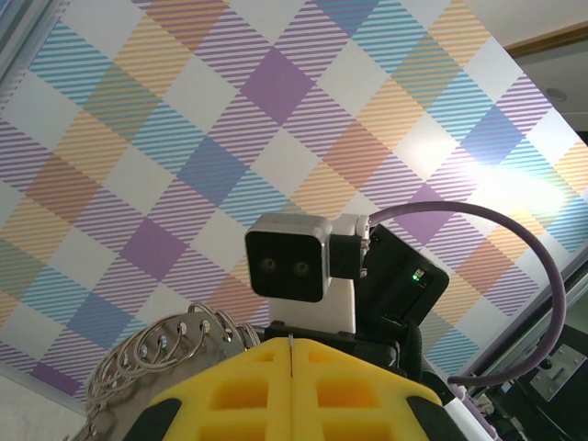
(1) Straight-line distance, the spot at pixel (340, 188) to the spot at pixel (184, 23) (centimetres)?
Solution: 36.2 centimetres
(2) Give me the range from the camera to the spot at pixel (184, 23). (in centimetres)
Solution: 54.4 centimetres
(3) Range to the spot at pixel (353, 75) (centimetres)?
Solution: 58.7 centimetres
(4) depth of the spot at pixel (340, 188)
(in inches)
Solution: 25.2 inches
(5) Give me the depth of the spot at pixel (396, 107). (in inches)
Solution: 23.9 inches
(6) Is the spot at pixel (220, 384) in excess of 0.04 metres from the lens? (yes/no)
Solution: yes
